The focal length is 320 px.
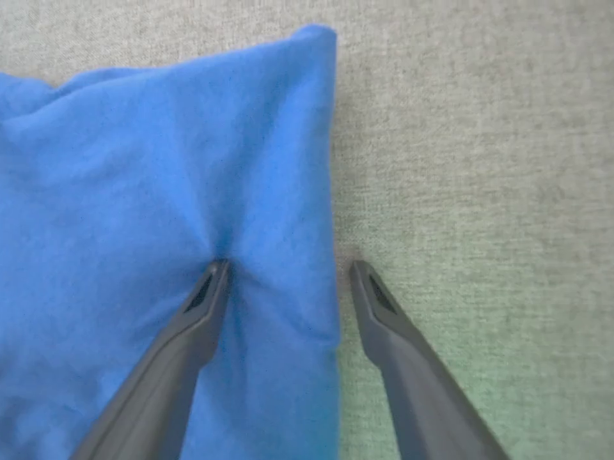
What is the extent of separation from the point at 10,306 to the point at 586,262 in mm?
179

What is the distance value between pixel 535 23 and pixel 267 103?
85 millimetres

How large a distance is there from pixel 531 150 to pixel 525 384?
0.218ft

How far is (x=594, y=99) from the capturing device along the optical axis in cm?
9.0

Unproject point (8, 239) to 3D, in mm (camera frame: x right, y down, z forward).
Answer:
(-102, 3, 99)

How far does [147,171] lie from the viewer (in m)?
0.100

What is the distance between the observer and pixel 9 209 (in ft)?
0.329

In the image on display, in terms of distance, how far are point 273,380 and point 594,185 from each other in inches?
4.26

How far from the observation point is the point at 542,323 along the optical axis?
8.9cm

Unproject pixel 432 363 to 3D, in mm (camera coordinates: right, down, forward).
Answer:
(26, 28, 68)

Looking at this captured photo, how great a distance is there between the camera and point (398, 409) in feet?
0.226

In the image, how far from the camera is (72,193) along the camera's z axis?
0.103 meters

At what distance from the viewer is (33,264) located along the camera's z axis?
99 millimetres

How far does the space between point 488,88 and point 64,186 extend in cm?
14.2

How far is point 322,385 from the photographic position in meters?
0.096

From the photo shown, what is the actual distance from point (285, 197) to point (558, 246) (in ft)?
0.254

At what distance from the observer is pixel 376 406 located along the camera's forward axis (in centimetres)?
9.7

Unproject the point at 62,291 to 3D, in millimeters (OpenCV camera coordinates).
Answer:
(-80, 20, 98)
